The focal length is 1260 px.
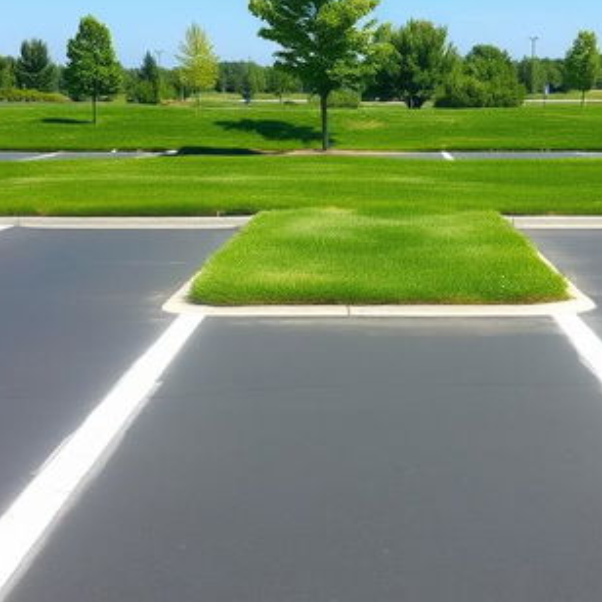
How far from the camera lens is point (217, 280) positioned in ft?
33.7

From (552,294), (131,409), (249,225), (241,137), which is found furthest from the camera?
(241,137)

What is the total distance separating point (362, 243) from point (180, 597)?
854 cm

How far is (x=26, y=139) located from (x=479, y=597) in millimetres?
39539

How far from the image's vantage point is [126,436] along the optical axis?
20.0 feet

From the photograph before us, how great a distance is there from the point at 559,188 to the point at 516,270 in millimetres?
9996

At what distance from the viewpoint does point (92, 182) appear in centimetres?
2012

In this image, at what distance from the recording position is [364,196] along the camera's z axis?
18241mm

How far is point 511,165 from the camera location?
84.1ft

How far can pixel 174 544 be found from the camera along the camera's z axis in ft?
15.1

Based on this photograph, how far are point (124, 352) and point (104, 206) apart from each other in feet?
28.2

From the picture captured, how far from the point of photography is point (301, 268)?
35.7ft

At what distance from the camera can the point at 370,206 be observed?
1627 cm

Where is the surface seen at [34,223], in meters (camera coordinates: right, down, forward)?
(-3.21, -0.92, 15.58)

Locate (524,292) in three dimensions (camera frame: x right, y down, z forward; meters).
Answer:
(1.73, -0.07, 9.71)

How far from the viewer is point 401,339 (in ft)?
27.9

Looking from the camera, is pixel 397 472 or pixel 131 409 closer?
pixel 397 472

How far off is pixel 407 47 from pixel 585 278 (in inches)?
2498

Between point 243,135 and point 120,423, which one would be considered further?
point 243,135

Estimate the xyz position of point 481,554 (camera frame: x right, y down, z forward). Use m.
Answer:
(0.64, 0.90, 4.44)

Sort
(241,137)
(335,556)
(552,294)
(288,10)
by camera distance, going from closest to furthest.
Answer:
(335,556), (552,294), (288,10), (241,137)

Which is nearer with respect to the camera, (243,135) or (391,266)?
(391,266)

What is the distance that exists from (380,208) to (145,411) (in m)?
9.56
